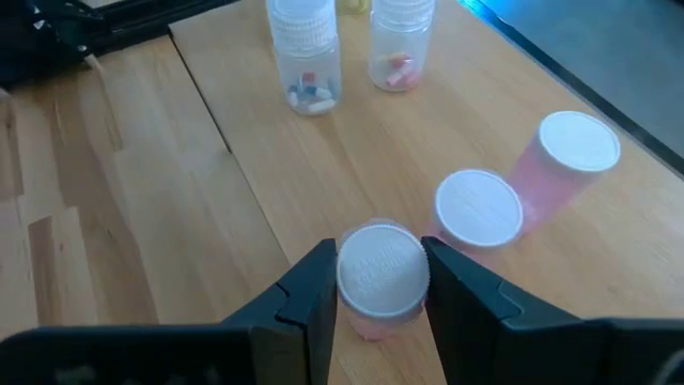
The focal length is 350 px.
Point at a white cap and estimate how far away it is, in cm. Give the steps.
Location: (478, 208)
Edges: (435, 209), (522, 209)
Size in pixels = 522 − 435 = 87 px
Real size ≈ 2.6 cm
Depth = focal length × real size ÷ size in pixels = 350 × 2.6 ÷ 87 = 10.5 cm
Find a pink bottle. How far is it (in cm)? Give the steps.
Location: (571, 153)
Edges: (532, 138), (577, 192)
Size in pixels = √((577 − 532)² + (192 − 138)²) = 70 px
Real size ≈ 2.4 cm
Depth = focal length × real size ÷ size in pixels = 350 × 2.4 ÷ 70 = 12.0 cm
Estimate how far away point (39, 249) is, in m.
0.318
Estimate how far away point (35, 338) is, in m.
0.034
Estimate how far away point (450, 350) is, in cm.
7.9
